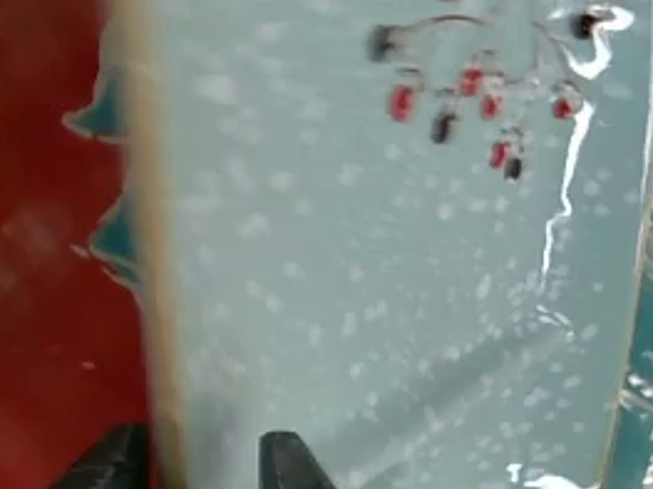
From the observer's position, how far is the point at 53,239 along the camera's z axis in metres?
0.185

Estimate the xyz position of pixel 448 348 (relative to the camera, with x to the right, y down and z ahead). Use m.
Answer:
(0.025, 0.022, 0.202)

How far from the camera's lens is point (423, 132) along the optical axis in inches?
7.44

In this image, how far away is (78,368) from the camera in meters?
0.190

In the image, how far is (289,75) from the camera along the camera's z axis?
0.558ft

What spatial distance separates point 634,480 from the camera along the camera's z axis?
0.808ft

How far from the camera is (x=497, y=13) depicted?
19.1 cm

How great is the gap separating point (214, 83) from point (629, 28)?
90 millimetres

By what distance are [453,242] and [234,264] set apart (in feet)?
0.164

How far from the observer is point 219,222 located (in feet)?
0.551

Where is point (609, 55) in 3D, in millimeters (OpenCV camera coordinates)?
(56, -37, 205)

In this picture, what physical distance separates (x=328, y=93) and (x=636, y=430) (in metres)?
0.127

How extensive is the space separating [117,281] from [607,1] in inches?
4.35

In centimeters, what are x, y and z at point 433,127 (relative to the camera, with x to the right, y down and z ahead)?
(2.0, -2.2, 19.0)

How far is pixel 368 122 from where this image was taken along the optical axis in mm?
181

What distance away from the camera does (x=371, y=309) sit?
0.618 feet
